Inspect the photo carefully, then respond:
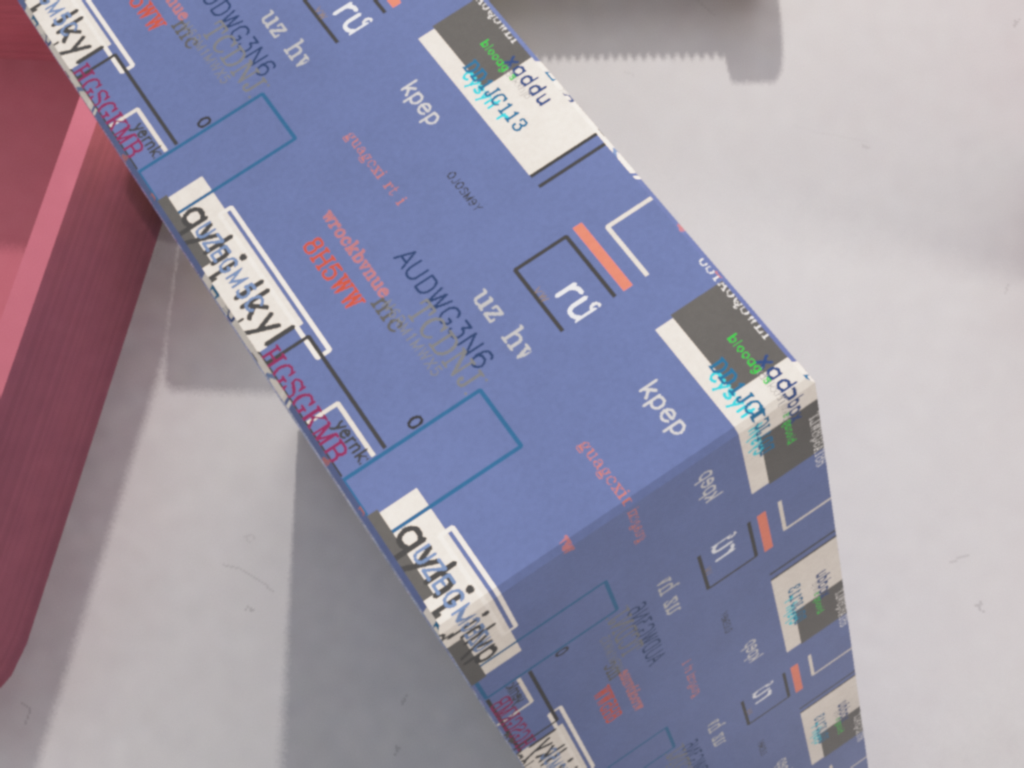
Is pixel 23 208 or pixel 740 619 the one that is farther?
pixel 23 208

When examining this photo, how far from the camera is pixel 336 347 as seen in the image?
26.4cm

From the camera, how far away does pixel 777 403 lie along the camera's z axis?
24.8 centimetres

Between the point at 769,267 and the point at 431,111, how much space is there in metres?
0.229

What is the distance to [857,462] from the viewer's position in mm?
466

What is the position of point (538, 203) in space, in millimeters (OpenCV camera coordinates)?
(4, -25, 268)

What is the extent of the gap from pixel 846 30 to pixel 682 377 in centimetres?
29.5

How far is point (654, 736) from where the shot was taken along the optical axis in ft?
1.021

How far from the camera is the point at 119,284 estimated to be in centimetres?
51.8

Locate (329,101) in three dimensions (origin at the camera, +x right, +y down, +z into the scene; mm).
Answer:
(-26, -41, 284)

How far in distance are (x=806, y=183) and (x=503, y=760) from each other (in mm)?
167

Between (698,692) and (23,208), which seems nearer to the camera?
(698,692)

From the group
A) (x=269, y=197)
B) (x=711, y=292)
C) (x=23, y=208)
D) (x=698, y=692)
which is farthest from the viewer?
(x=23, y=208)

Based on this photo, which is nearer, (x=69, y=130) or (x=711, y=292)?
(x=711, y=292)

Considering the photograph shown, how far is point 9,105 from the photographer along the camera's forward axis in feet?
1.857

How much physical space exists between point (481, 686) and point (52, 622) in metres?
0.254

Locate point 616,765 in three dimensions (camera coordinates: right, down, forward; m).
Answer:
(0.017, 0.060, 0.312)

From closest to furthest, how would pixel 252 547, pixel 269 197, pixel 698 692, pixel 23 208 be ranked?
pixel 269 197 < pixel 698 692 < pixel 252 547 < pixel 23 208

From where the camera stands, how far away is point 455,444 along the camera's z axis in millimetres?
254

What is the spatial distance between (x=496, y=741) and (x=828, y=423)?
0.359ft

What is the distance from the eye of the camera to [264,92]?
287 mm

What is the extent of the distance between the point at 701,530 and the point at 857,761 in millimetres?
140

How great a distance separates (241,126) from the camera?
0.285 meters
